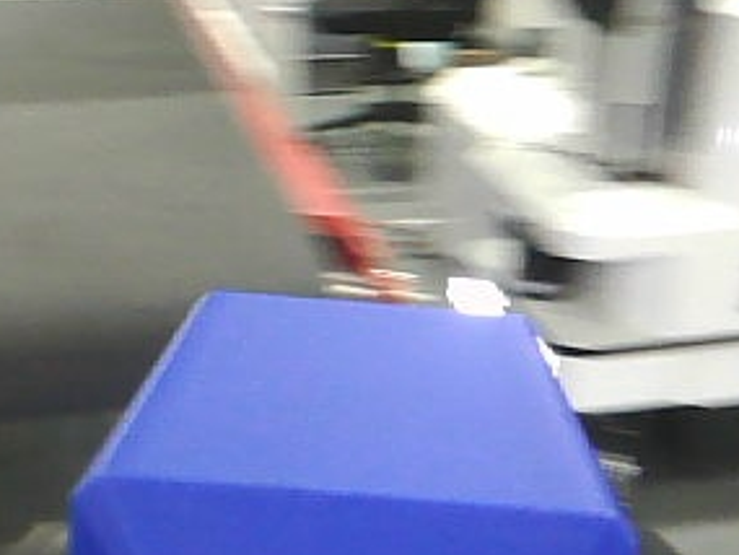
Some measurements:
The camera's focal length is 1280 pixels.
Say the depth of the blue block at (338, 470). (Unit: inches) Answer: Maybe 4.0 inches.
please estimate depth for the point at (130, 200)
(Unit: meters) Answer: Its depth is about 1.087 meters.
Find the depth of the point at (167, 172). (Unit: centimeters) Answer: Roughly 116.6 centimeters.
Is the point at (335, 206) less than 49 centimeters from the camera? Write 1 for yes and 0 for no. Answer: 0
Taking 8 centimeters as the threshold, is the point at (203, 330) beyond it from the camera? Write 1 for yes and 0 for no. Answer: 1
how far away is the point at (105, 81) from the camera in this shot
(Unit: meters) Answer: It's roughly 1.524 meters from the lens.
